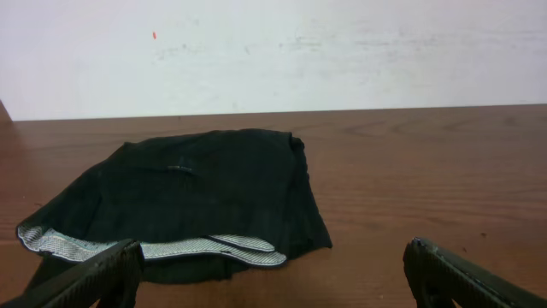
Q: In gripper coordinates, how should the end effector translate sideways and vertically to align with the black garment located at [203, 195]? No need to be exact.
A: 7 cm to the left, 9 cm down.
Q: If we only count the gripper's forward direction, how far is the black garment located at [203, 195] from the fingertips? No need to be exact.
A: Approx. 17 cm.
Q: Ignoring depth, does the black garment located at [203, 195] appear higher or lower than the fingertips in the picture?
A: Higher.
